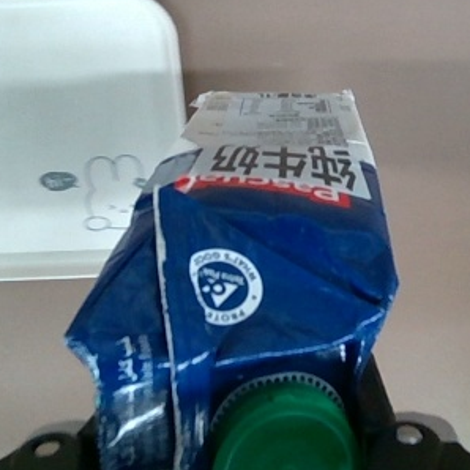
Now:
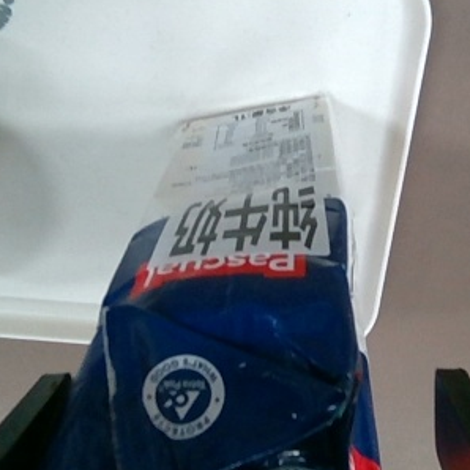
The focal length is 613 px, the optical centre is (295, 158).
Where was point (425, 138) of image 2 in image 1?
hidden
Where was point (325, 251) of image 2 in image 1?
moved
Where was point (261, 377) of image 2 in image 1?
moved
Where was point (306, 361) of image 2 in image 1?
moved
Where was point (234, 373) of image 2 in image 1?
moved
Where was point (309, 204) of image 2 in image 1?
moved
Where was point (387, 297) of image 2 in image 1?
hidden
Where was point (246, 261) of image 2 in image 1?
moved
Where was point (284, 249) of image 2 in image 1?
moved
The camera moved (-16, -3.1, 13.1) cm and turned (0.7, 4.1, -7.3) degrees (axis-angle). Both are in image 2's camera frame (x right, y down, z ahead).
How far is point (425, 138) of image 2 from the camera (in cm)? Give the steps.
Same point in image 1: hidden, so can't triangulate
Depth ≈ 30.8 cm
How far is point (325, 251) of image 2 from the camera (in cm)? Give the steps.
Same point in image 1: it moved, so can't triangulate
Depth ≈ 14.6 cm
